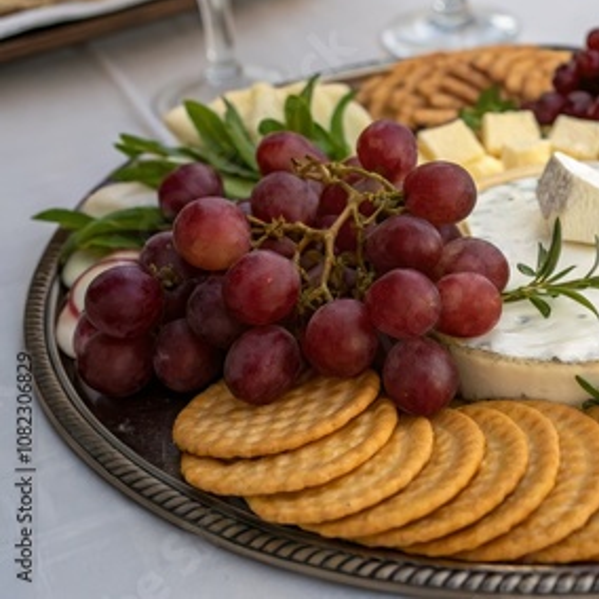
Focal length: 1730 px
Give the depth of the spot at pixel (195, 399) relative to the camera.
65.8 cm
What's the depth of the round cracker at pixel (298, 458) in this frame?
61.3 cm
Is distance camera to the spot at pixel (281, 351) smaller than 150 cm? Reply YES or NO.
YES
